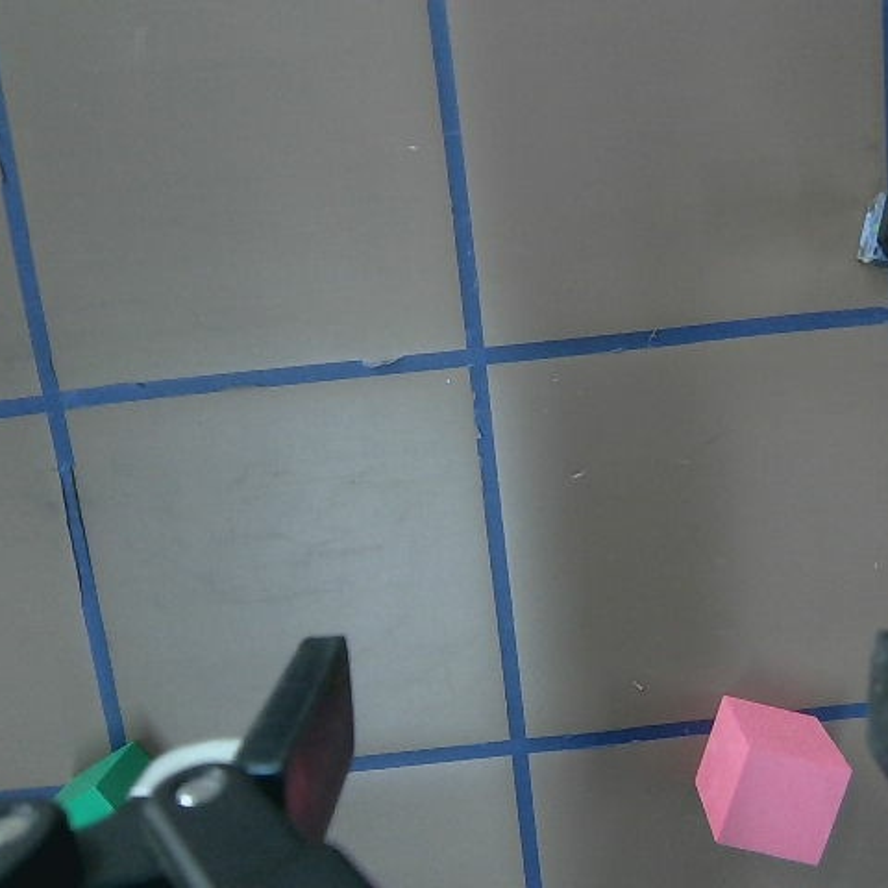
what depth is the pink cube at
In cm, please. Just the number. 45.7
Give me the width of the pink cube, please. In cm, please. Just the number. 7.9
